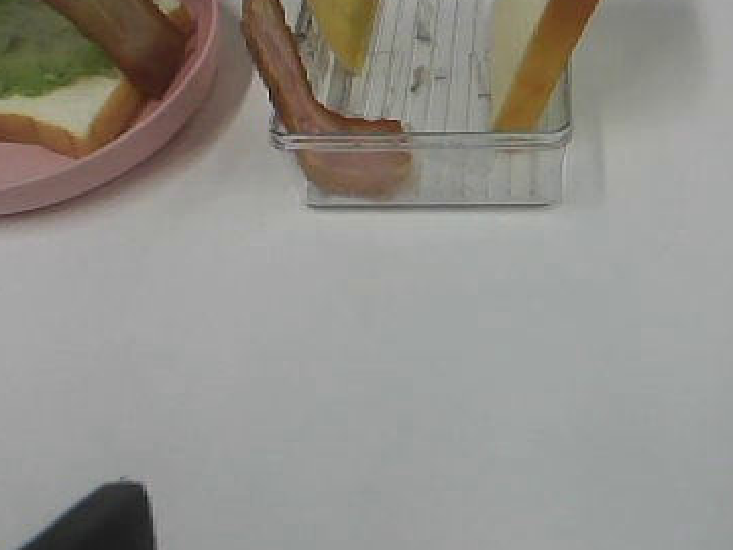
| the spot at pixel (35, 320) camera distance | 463 millimeters. |
| the spot at pixel (161, 29) depth (from camera) | 538 millimeters. |
| nearest to cam (the spot at pixel (721, 306)|the spot at pixel (302, 214)) | The spot at pixel (721, 306). |
| the spot at pixel (35, 320) ↔ the spot at pixel (332, 302) distance | 131 millimeters. |
| lens-to-spot at pixel (599, 186) distance | 471 millimeters. |
| depth to the spot at pixel (654, 371) | 402 millimeters. |
| distance camera to the spot at pixel (332, 302) | 447 millimeters. |
